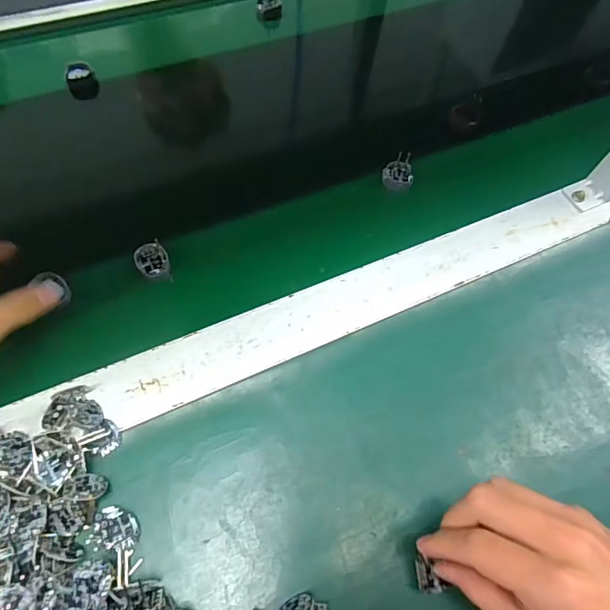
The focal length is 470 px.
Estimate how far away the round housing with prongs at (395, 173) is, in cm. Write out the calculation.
Edge pixels: (400, 152), (400, 190)
True size ~ 3.7 cm
Size in the image = 190 - 152 = 38 px
Distance from the camera = focal length * true size / size in the image = 470 * 3.7 / 38 = 45.8 cm
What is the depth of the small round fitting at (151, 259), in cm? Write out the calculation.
Edge pixels: (153, 239), (153, 279)
True size ~ 3.3 cm
Size in the image = 279 - 239 = 40 px
Distance from the camera = focal length * true size / size in the image = 470 * 3.3 / 40 = 38.8 cm
